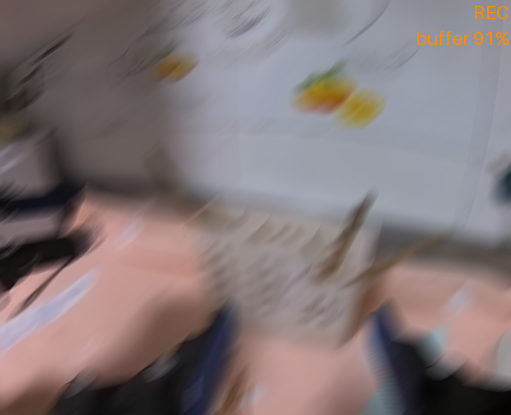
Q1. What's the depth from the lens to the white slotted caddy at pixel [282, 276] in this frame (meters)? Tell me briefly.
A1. Depth: 0.287 meters.

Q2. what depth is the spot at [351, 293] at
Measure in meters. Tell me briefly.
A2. Somewhere near 0.270 meters.

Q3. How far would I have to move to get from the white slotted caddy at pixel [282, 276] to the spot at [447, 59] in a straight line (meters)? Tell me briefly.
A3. 0.307 meters or so.

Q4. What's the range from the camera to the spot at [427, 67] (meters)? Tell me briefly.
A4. Looks like 0.263 meters.

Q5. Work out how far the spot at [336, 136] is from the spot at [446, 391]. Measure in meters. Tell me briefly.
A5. approx 0.326 meters

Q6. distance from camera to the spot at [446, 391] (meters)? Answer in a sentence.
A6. The depth is 0.054 meters.

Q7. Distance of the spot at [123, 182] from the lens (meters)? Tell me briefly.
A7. 0.541 meters from the camera.

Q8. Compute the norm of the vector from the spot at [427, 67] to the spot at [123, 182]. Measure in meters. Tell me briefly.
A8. Best guess: 0.540 meters.

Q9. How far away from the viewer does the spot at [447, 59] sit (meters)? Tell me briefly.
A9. About 0.248 meters.

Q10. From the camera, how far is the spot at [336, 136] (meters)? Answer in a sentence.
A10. The spot at [336, 136] sits about 0.346 meters away.

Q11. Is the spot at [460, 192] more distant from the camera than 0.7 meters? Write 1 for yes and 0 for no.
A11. 0

